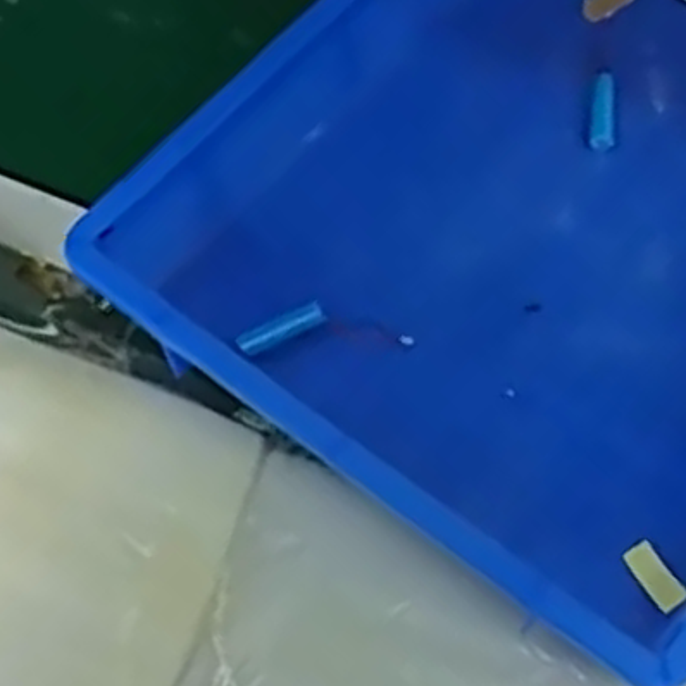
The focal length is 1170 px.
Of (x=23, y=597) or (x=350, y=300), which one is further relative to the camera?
(x=350, y=300)

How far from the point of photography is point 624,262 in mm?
647

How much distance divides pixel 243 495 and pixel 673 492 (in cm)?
21.6

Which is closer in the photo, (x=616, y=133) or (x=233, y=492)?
(x=233, y=492)

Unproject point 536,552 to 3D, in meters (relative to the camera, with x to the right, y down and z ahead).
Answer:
(0.095, 0.103, 0.569)

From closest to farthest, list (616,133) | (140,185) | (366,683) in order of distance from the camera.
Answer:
(366,683), (140,185), (616,133)

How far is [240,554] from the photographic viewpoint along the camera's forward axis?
576mm

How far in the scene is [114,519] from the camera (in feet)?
1.891

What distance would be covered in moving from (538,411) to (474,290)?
0.259 feet

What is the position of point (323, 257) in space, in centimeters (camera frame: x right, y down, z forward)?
(-1.1, -4.7, 64.6)

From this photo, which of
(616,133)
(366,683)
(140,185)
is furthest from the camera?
(616,133)

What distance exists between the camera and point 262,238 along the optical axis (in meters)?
0.647

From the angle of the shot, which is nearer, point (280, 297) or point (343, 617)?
point (343, 617)

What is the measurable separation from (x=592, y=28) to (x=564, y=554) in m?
0.335

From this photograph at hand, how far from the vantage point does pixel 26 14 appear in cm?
76.2

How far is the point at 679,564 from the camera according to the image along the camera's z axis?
559 millimetres

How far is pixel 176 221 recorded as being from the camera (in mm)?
630

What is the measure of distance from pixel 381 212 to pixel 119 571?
0.243m

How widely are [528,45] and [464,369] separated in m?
0.218

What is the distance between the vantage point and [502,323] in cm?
63.3

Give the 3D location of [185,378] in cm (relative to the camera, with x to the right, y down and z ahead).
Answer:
(-8.3, 1.9, 62.1)

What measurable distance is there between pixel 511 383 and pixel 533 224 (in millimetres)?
101

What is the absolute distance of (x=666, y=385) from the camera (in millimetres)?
612
